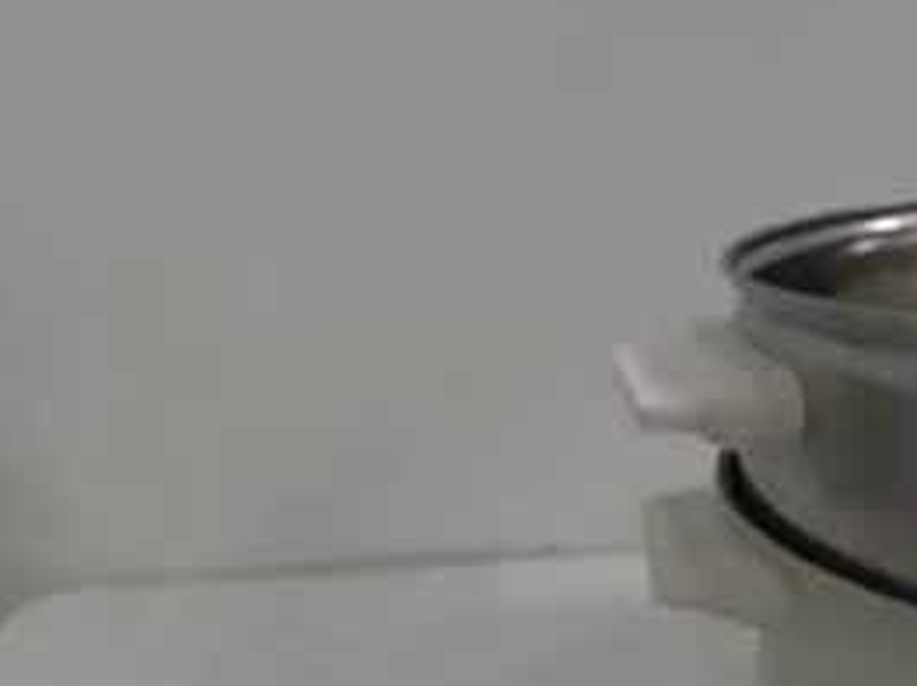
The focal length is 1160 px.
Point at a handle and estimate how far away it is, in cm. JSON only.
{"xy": [705, 386], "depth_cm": 32.0}
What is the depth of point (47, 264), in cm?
67.3
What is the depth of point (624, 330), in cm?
67.5
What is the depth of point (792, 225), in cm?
42.7
